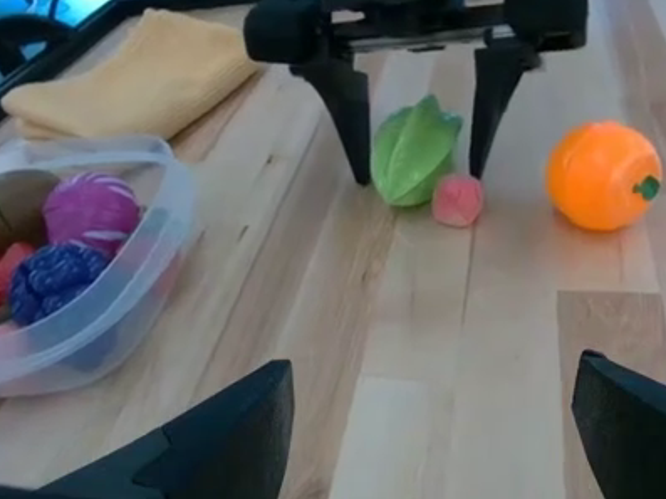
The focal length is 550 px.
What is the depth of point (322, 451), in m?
0.23
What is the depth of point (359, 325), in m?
0.28
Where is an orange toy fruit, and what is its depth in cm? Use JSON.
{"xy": [601, 177], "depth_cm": 26.5}
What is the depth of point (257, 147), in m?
0.41
